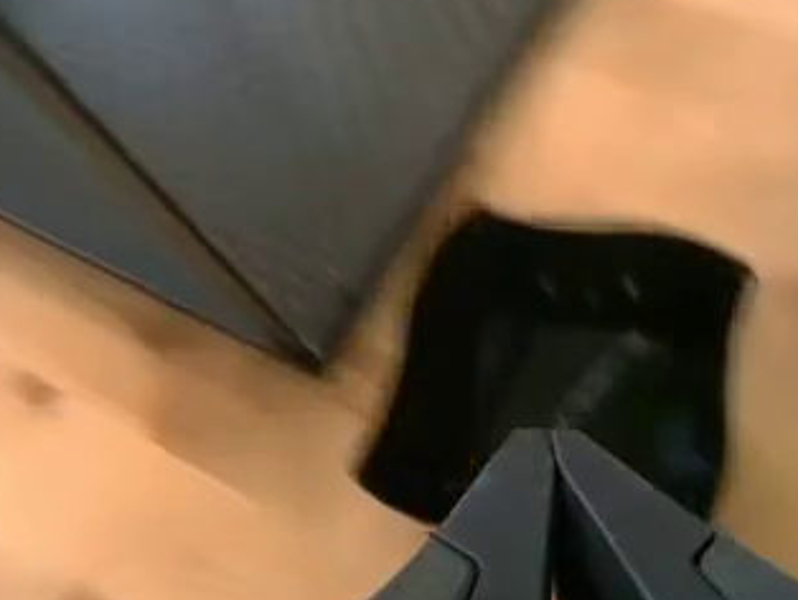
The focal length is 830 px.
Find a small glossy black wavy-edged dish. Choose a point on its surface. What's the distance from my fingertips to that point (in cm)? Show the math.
Where the fingertips would meet: pixel (567, 475), depth ≈ 10.9 cm
Small glossy black wavy-edged dish: pixel (573, 321), depth ≈ 24.8 cm
Forward = object depth − fingertip depth = 24.8 − 10.9 = 13.9 cm
Right of the fingertips ≈ 1.5 cm
Down from the fingertips ≈ -2.2 cm
Straight-line distance = √(forward² + right² + down²) = √(13.9² + 1.5² + (-2.2)²) = 14.2 cm
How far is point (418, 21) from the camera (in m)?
0.305
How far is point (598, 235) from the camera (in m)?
0.255
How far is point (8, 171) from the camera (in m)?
0.309
